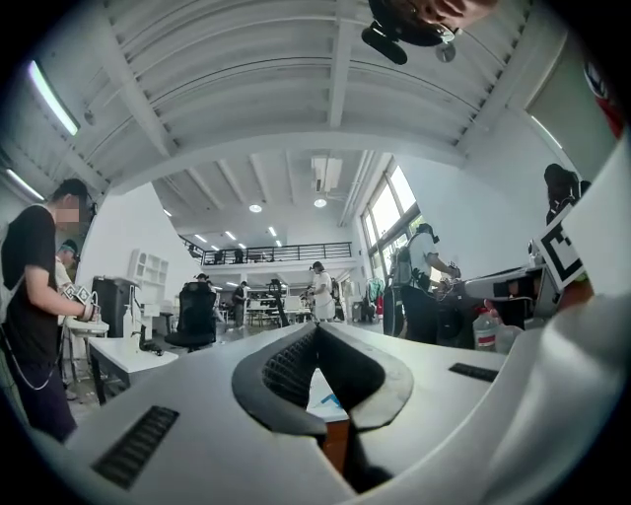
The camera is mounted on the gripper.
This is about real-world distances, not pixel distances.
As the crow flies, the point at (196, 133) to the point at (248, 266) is 6.4 m.
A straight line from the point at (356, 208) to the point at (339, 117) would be 5.6 m long.
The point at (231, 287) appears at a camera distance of 7.6 m.
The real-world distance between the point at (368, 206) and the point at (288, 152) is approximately 3.9 m.
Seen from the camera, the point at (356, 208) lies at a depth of 6.5 m.
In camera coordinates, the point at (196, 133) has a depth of 1.2 m.
